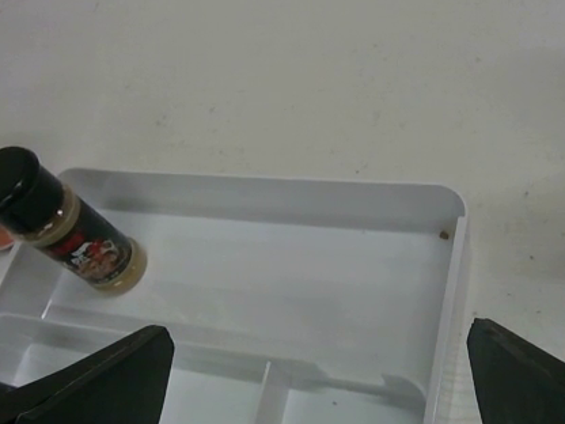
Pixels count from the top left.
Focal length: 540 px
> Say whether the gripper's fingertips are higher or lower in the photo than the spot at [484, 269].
lower
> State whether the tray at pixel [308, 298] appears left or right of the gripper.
left
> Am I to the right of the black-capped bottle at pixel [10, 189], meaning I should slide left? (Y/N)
Y
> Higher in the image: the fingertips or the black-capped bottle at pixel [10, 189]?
the black-capped bottle at pixel [10, 189]
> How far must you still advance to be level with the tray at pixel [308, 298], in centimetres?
10.1 cm
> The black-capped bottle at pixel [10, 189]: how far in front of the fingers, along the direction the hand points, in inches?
4.3 in
